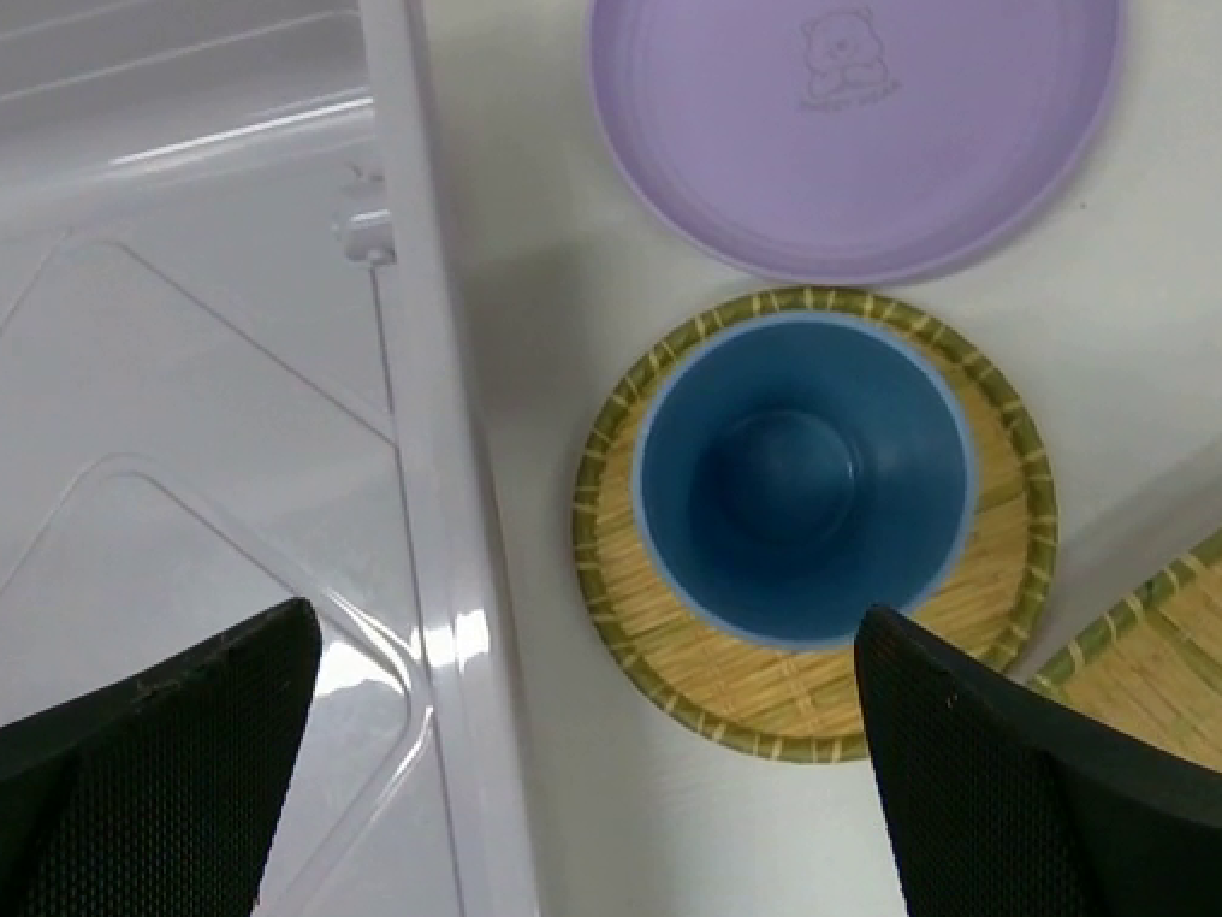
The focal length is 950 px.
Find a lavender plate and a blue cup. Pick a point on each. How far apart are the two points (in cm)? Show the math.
Lavender plate: at (857, 90), depth ≈ 37.2 cm
Blue cup: at (799, 482), depth ≈ 36.5 cm
Offset across the image ≈ 15.8 cm
Depth offset = 37.2 - 36.5 = 0.7 cm
Distance = √(offset across the image² + depth offset²) = √(15.8² + 0.7²) = 15.8 cm
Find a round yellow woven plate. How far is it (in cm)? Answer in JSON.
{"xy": [985, 583], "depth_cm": 34.7}
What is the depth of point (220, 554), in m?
0.409
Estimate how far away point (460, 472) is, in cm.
28.1
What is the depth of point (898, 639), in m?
0.127
